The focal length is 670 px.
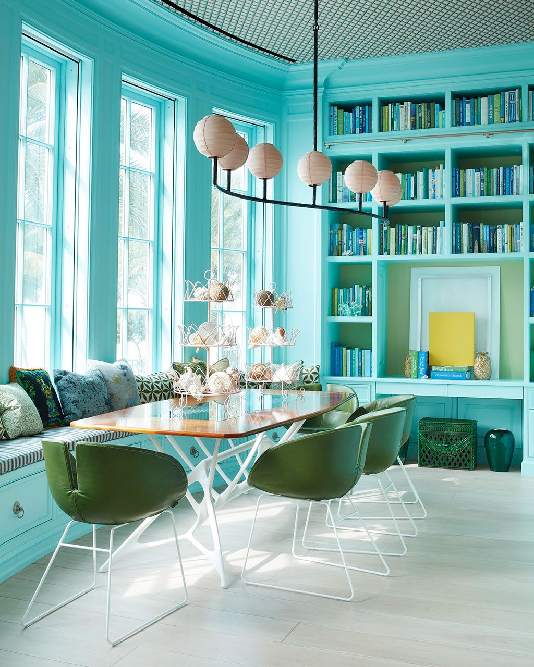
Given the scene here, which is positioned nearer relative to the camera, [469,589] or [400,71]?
[469,589]

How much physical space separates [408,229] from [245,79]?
81.4 inches

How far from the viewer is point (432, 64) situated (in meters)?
6.14

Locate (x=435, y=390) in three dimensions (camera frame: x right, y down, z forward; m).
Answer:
(1.54, 0.52, 6.12)

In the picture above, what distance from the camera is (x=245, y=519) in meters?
4.40

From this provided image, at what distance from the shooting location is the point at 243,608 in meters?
2.99

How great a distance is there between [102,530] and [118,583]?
0.92 metres

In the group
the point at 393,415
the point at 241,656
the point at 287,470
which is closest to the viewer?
the point at 241,656

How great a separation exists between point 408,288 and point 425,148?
1.37 meters

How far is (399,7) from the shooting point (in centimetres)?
516

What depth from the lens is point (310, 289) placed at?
21.4 feet

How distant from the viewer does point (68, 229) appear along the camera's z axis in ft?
15.9

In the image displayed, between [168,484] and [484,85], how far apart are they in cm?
487

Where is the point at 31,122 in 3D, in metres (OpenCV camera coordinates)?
(-1.60, -1.43, 4.54)

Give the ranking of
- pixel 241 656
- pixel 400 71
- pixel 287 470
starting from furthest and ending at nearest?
pixel 400 71, pixel 287 470, pixel 241 656

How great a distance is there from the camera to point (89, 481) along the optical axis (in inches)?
108

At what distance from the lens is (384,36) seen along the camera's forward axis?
18.8ft

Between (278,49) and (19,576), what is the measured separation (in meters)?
4.82

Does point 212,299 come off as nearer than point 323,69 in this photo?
Yes

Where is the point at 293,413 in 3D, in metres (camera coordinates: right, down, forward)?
(0.15, 0.44, 3.64)

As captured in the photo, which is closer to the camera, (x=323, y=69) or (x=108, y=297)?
(x=108, y=297)

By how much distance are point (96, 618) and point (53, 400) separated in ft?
5.68

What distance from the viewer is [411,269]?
6684 mm
